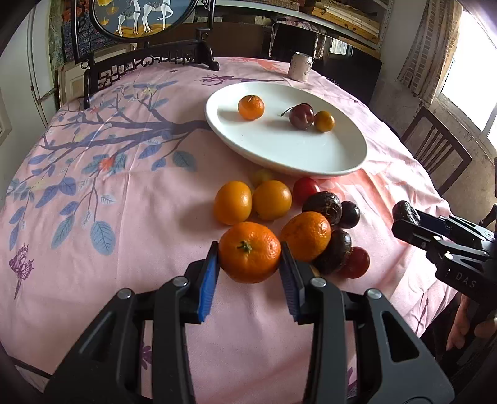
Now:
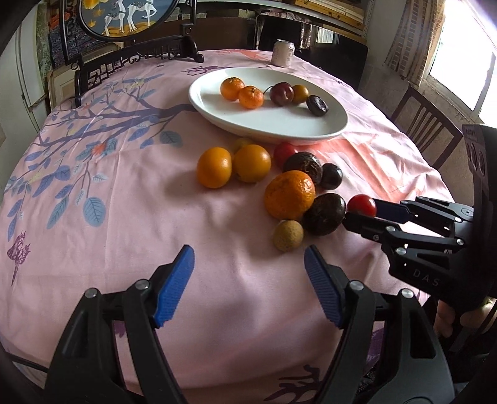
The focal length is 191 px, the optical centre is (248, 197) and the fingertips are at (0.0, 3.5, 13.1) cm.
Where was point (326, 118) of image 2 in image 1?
[344, 146]
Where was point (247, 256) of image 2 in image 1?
[264, 298]
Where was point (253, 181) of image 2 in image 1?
[271, 219]
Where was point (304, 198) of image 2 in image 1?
[318, 243]
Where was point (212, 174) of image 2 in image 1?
[231, 211]
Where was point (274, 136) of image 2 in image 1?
[295, 171]
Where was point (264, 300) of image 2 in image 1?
[278, 341]
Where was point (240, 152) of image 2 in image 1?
[261, 187]
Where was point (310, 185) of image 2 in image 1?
[325, 229]
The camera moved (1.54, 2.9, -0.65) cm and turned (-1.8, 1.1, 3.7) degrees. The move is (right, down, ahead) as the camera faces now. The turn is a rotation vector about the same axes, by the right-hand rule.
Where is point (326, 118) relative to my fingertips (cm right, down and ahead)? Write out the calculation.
In image 1: (344, 146)
Lens distortion: too large to triangulate
Depth by eye: about 28.2 cm
Right of the camera: about 13.0 cm
Down from the camera: about -13.1 cm
Offset = (right, down, depth) - fingertips = (13.0, -13.1, 28.2) - (0.0, 3.5, 13.1) = (13.0, -16.6, 15.1) cm
If I closed now, would that point be between the fingertips? no
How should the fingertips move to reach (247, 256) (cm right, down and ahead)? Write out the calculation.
In image 1: (264, 298)
Lens distortion: too large to triangulate
Depth by eye: about 14.5 cm
Right of the camera = (x - centre x) * depth / focal length = (247 - 248) * 14.5 / 191 = -0.1 cm
Down from the camera = (y - centre y) * depth / focal length = (256 - 197) * 14.5 / 191 = 4.5 cm
Offset = (right, down, depth) - fingertips = (-0.1, 4.5, 14.5) - (0.0, 3.5, 13.1) = (-0.1, 1.0, 1.4) cm
If I closed now, would that point be between the fingertips? maybe
